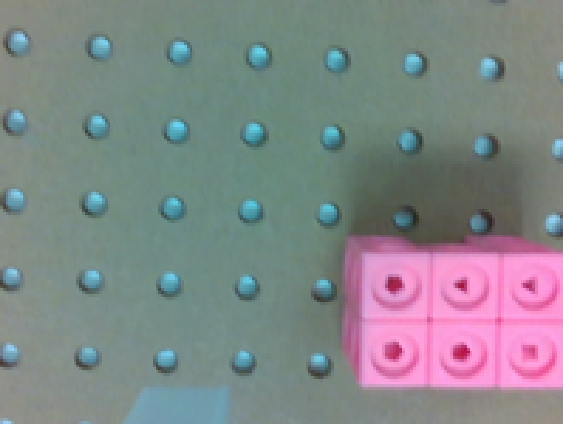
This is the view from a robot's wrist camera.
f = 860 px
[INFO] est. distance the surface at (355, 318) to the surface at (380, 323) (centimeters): 1.6
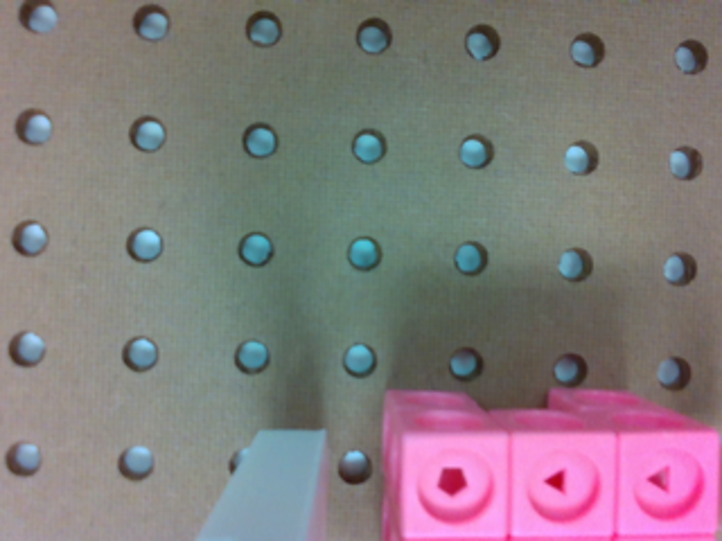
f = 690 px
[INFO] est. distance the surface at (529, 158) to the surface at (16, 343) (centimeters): 12.6
